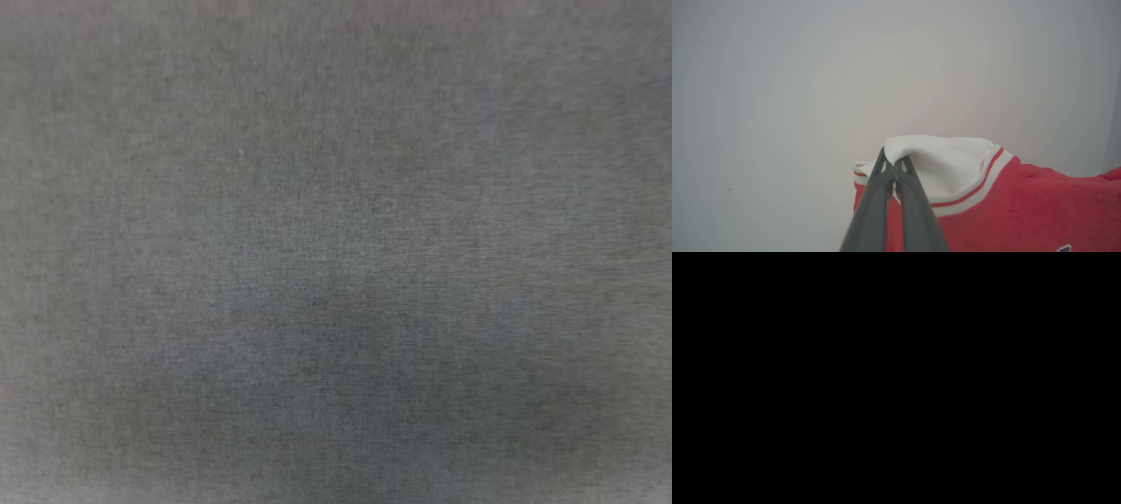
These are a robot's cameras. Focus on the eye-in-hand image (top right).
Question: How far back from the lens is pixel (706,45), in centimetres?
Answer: around 23.3 cm

